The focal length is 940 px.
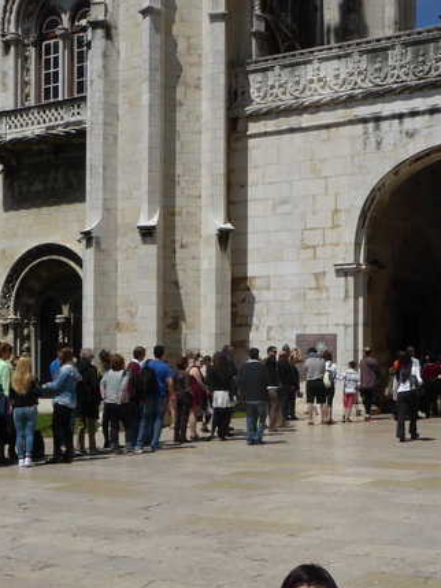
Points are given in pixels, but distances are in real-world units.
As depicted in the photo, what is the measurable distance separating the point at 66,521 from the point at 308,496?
2.53 m

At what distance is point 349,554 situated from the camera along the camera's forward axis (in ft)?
22.1

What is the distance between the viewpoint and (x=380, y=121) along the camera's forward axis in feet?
64.9

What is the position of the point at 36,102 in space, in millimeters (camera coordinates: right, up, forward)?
(-4895, 5061, 25978)

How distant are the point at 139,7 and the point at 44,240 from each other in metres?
6.57

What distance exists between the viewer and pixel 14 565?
22.1 feet

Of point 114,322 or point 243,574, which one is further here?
point 114,322

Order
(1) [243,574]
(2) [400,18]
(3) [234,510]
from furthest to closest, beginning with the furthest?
(2) [400,18]
(3) [234,510]
(1) [243,574]

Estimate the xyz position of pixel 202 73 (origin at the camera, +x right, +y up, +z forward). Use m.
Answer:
(-0.40, 4.91, 21.76)

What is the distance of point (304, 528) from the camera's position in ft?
25.5

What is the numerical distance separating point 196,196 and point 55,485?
1161cm

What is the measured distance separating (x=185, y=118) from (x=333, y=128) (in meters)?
3.50

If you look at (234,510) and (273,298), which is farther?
(273,298)

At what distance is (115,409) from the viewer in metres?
14.9

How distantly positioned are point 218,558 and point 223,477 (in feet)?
15.0

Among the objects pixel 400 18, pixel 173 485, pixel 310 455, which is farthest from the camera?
pixel 400 18

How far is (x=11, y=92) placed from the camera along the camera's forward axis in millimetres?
26206

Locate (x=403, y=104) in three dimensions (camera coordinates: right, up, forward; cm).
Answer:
(374, 382, 1953)

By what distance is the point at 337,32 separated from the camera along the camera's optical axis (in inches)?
1102

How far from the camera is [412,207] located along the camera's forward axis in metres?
22.5

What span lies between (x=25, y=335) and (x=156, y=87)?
7977 millimetres

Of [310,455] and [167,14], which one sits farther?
[167,14]

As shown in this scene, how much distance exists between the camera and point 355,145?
65.7 feet
